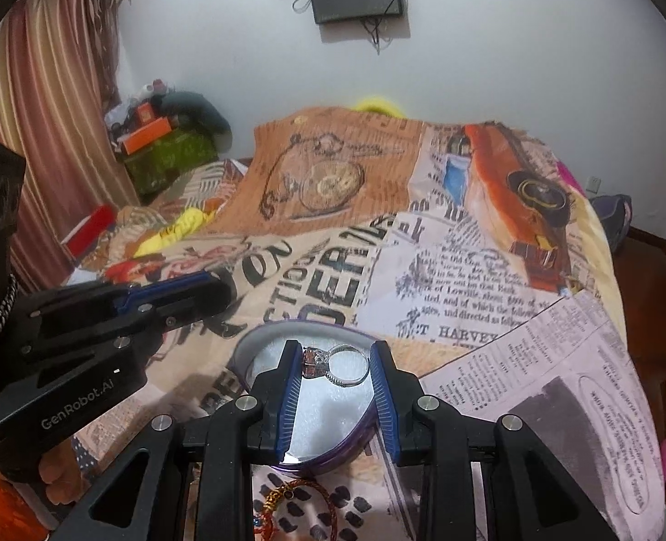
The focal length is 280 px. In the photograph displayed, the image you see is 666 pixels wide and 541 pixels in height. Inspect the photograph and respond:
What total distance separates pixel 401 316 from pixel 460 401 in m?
0.08

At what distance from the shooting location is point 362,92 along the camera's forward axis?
3.769ft

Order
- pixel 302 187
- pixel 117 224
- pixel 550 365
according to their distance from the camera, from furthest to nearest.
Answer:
pixel 117 224, pixel 302 187, pixel 550 365

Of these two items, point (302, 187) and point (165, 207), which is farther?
point (165, 207)

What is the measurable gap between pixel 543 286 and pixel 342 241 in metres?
0.20

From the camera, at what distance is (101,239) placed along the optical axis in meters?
0.74

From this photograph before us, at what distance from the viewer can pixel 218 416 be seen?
0.230 feet

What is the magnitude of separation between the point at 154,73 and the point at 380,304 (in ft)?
6.98

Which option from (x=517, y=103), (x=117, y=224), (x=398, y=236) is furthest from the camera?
(x=517, y=103)

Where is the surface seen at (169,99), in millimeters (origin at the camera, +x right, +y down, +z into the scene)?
(-880, -936, 1129)

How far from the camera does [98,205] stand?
1.26 metres

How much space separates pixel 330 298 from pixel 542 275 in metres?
0.20

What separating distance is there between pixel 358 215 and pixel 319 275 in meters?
0.21

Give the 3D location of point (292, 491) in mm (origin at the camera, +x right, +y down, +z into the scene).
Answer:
(-23, 128, 126)

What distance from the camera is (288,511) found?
0.12 m

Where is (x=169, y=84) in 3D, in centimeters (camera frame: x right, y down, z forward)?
(-106.1, -123.2, 131.7)

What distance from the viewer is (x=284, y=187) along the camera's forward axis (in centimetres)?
52.9

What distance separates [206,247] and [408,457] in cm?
44.1

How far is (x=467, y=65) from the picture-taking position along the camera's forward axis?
885mm

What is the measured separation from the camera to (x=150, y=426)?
60 mm

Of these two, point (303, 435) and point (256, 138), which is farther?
point (256, 138)

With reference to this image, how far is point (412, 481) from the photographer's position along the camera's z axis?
12.1 cm
